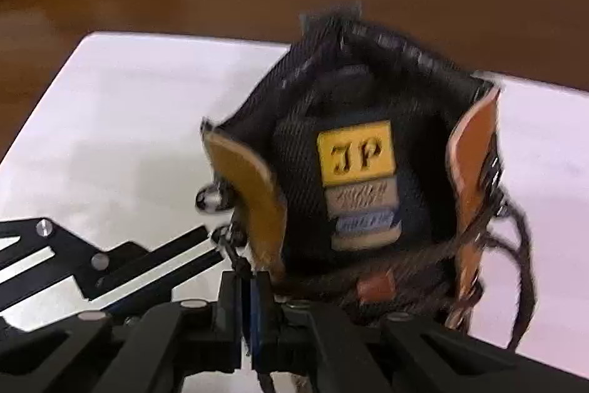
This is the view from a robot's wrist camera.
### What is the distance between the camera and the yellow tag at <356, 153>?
~16.8 centimetres.

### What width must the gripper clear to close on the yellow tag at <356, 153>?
~2.8 centimetres.

